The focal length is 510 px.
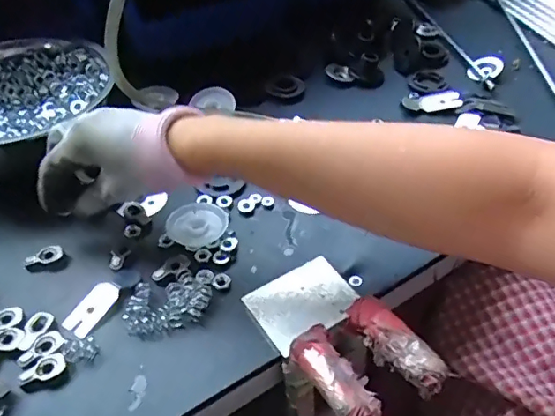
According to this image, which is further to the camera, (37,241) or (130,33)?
(130,33)

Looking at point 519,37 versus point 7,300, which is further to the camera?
point 519,37

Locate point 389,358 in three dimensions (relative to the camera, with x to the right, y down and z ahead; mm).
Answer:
(70, 95, 322)

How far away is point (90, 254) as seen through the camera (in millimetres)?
415

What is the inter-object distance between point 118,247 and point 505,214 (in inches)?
11.43

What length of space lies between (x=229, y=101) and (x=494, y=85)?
0.990 ft

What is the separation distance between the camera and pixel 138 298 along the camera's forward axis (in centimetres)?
37.4

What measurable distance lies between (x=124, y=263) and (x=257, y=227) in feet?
0.365

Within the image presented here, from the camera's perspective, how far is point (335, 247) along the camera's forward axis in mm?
419

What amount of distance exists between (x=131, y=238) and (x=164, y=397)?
0.469 feet

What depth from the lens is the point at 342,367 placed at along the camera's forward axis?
312 millimetres

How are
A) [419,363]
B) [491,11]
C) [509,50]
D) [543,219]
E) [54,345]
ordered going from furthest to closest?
[491,11], [509,50], [54,345], [419,363], [543,219]

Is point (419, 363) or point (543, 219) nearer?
point (543, 219)

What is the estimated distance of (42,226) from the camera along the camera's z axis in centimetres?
43.5

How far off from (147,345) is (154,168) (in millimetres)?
123

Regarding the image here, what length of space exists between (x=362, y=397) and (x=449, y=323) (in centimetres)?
18.7

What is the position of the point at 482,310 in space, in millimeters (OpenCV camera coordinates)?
(181, 91, 451)

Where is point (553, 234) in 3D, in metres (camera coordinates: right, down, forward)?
(0.152, 0.015, 0.281)

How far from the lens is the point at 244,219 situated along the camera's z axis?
1.458 ft

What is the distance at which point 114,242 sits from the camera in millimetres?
421

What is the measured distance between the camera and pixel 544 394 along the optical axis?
1.324 feet

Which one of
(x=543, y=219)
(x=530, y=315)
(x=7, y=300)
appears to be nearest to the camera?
(x=543, y=219)

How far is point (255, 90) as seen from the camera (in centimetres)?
58.0
